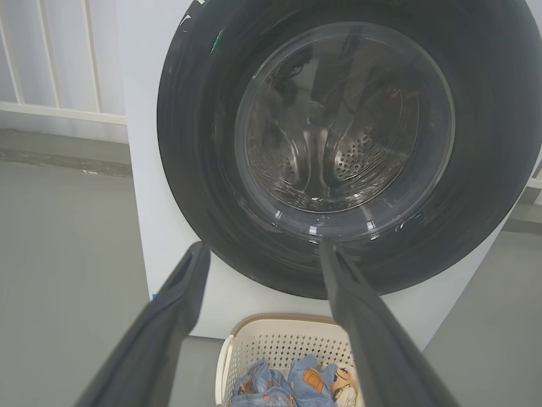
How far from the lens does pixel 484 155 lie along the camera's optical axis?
13.66 inches

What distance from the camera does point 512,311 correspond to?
803mm

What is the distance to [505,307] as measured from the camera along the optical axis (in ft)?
2.677

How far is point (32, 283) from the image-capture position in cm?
66.5

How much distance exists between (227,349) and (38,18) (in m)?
1.336

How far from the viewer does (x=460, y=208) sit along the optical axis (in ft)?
1.263

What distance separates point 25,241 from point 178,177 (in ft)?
2.354

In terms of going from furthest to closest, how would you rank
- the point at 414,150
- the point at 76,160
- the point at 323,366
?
1. the point at 76,160
2. the point at 323,366
3. the point at 414,150

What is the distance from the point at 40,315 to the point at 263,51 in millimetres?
699

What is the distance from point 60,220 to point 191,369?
2.235 feet

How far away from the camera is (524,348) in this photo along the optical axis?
0.689 metres

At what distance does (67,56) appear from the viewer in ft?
3.458

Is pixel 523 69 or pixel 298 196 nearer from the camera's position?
pixel 523 69

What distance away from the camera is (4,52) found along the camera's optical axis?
104.1 cm

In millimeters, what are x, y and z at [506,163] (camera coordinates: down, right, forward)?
(-50, 292, 341)

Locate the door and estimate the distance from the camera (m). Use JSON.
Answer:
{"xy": [488, 170], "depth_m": 0.352}

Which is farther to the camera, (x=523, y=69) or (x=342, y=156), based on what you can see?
(x=342, y=156)

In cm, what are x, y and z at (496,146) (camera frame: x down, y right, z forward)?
(-7.0, 27.6, 33.6)
